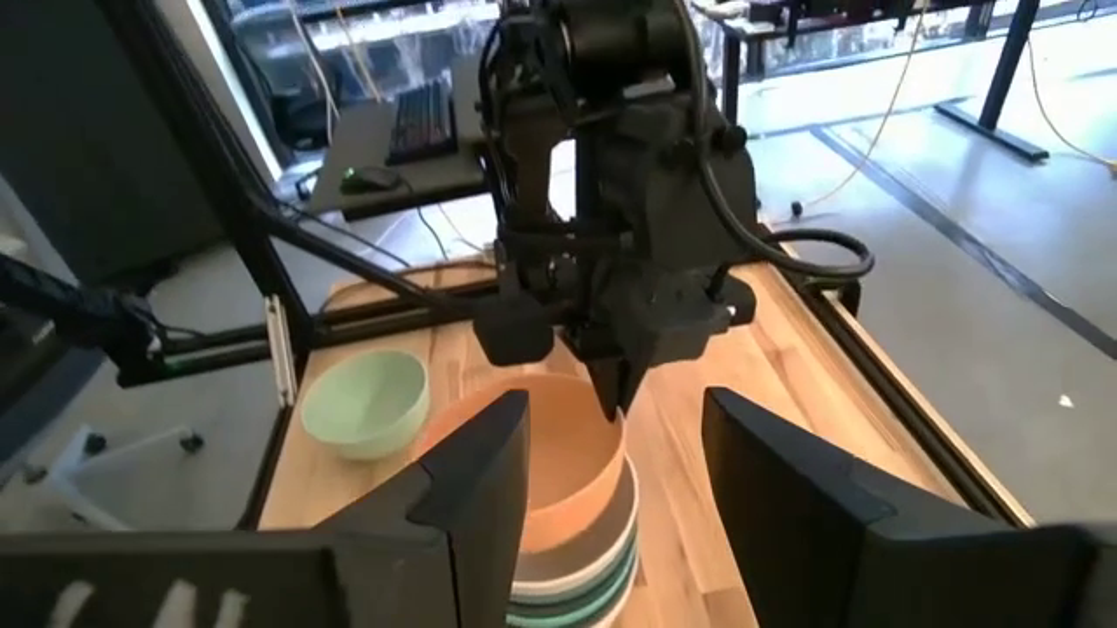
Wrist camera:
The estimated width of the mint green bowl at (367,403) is 5.9 inches.
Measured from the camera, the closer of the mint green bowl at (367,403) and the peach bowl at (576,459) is the peach bowl.
